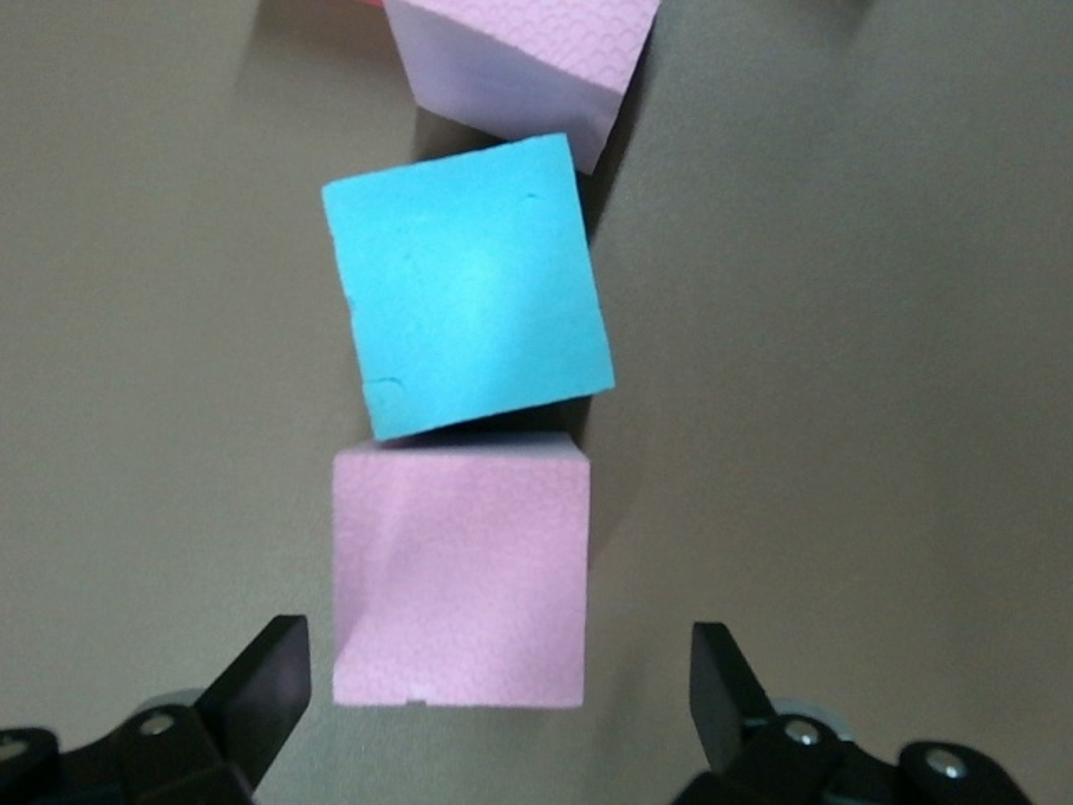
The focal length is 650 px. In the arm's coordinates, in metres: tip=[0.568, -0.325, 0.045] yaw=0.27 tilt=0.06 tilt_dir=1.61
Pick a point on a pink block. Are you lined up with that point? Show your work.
Pink block: at (461, 579)
Spot straight below the gripper: (500, 655)
Gap right in the picture ≈ -0.008 m
Gap up in the picture ≈ 0.024 m
Picture right, in the arm's axes = (cos(yaw), sin(yaw)) = (cos(0.27), sin(0.27)) = (0.964, 0.267)
Picture up, in the arm's axes = (-sin(yaw), cos(yaw)) = (-0.267, 0.964)
Move = gap right × picture right + gap up × picture up = -0.008 × (0.964, 0.267) + 0.024 × (-0.267, 0.964) = (-0.014, 0.021) m
Goal = tip + move = (0.568, -0.325) + (-0.014, 0.021) = (0.554, -0.304) m
Length of the move = √((-0.014)² + 0.021²) = 0.025 m
Lined up (within 0.02 m)? 0.025 ≥ 0.02, so no
